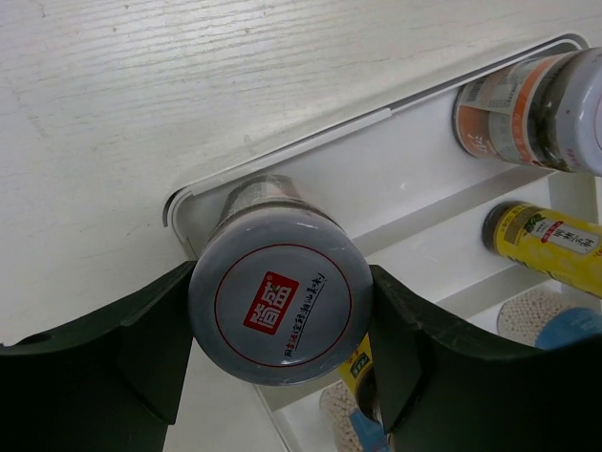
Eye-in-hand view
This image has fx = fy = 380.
| depth to the spot at x=253, y=231 | 11.4 cm |
| closer to viewer the spot at x=215, y=390 vs the pinkish-grey lid at x=279, y=303 | The pinkish-grey lid at x=279, y=303 |
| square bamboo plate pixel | Not visible |
| the spot at x=278, y=75 camera distance | 23.4 cm |
